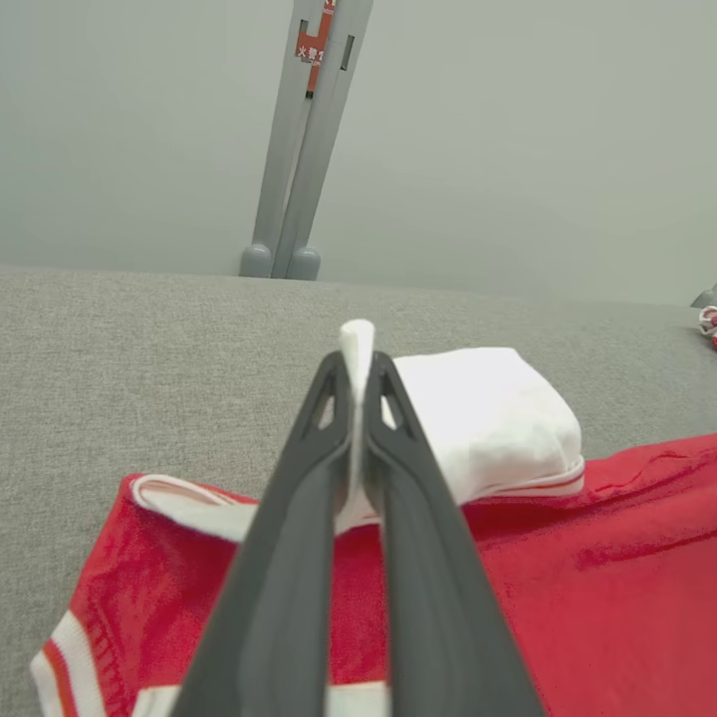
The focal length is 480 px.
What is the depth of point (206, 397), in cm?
23.2
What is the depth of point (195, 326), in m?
0.28
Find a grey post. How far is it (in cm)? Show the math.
Position in the image: (308, 139)
Edge pixels: (271, 131), (333, 143)
Apparent size = √((333 − 271)² + (143 − 131)²) = 63 px
Actual size ≈ 7.6 cm
Distance from the camera = focal length × actual size ÷ apparent size = 480 × 7.6 ÷ 63 = 57.9 cm
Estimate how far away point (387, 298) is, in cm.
36.6
